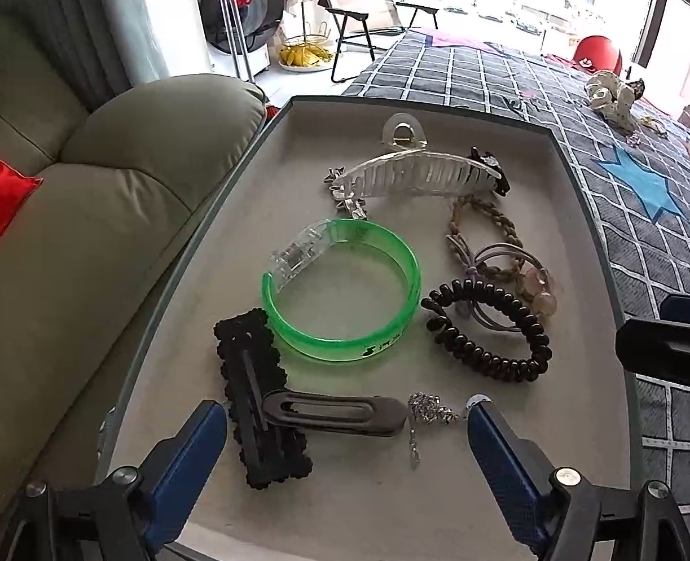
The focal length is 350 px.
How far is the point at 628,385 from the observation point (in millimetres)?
108

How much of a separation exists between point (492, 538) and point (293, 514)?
8.2 cm

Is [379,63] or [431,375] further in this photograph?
[379,63]

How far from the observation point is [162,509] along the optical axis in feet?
0.194

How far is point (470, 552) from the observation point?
0.330 feet

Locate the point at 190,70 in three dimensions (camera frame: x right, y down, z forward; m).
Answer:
(-0.460, -0.647, 0.842)

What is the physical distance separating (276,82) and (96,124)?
1.346 m

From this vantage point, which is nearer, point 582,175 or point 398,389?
point 398,389

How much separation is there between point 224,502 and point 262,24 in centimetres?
193.5

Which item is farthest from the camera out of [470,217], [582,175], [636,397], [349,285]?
[582,175]

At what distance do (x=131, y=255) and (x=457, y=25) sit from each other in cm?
221.2

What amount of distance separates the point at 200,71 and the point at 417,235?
1.107 meters

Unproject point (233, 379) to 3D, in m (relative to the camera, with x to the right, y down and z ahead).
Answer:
(-0.049, 0.043, 0.143)

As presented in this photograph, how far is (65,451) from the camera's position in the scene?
0.323 m

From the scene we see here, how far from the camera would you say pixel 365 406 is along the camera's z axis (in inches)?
5.15

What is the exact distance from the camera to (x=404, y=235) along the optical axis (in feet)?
0.633

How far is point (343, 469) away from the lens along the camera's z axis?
124 mm

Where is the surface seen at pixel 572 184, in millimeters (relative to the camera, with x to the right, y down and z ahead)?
(147, -65, 185)

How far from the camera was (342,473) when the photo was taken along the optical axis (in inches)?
4.83

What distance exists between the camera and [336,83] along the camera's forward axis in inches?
61.96

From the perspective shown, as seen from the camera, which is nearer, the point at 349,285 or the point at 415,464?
the point at 415,464

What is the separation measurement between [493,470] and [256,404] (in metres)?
0.096

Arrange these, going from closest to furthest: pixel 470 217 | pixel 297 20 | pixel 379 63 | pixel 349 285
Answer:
pixel 349 285 → pixel 470 217 → pixel 379 63 → pixel 297 20
